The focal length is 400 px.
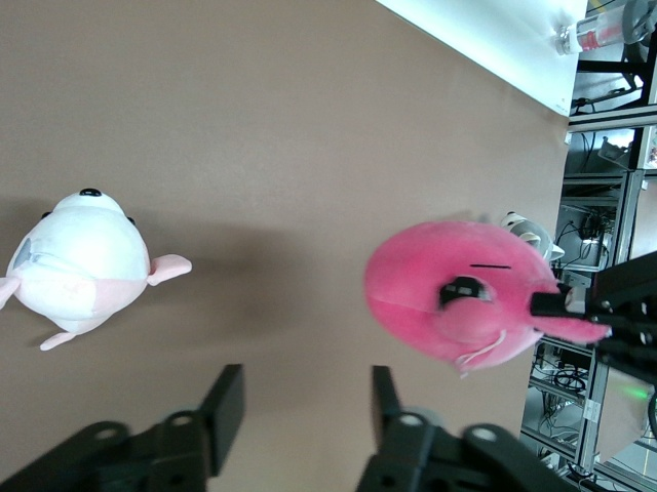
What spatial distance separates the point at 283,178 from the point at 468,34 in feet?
1.714

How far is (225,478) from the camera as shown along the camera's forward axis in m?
0.594

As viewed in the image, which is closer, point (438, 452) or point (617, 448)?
point (438, 452)

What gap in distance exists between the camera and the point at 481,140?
862mm

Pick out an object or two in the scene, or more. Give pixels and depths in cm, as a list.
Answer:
- toy (461, 296): 34.6 cm

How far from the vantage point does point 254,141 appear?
1.814 feet

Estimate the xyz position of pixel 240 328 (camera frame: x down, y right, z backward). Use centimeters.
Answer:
(11.3, -13.2, -57.7)

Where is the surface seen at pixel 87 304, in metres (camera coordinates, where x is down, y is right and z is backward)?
(0.044, -0.199, -0.322)

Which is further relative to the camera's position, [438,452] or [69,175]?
[69,175]

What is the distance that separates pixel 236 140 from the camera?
53.8 cm

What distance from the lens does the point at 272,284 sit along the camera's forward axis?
0.599m

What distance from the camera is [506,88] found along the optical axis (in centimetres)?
89.4

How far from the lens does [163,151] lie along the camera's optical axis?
485 mm

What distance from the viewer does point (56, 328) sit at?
0.443 metres

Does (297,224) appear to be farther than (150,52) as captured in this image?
Yes

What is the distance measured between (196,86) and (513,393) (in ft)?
3.543

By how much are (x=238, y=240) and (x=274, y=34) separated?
29.2cm

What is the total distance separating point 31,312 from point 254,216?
281 mm
